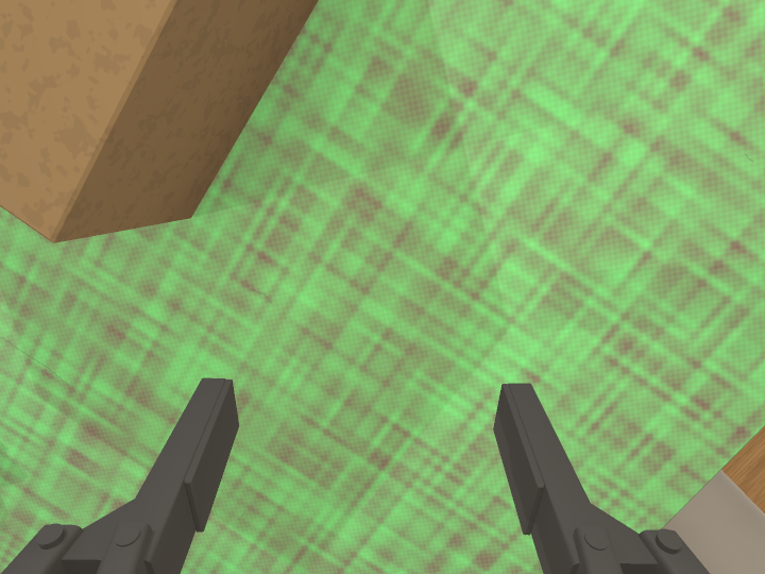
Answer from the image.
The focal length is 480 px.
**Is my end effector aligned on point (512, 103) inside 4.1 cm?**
No.

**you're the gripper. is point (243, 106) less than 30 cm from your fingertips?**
Yes.

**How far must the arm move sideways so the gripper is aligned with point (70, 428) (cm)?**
13.3 cm left.

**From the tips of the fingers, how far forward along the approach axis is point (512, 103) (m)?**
0.064 m.

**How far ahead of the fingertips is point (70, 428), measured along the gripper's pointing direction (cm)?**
4.7 cm.

